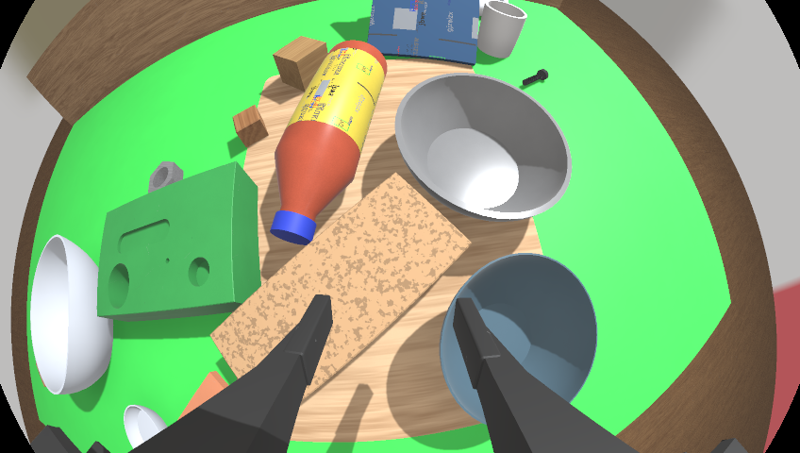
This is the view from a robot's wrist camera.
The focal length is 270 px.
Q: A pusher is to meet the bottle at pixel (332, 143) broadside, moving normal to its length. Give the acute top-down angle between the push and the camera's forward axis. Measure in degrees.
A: 81°
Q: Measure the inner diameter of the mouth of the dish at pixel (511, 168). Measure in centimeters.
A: 14 centimetres
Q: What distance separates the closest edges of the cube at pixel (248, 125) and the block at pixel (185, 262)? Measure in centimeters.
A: 5 centimetres
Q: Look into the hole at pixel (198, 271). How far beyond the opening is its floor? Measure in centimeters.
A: 1 centimetre
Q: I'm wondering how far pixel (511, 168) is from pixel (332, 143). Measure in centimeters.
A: 16 centimetres
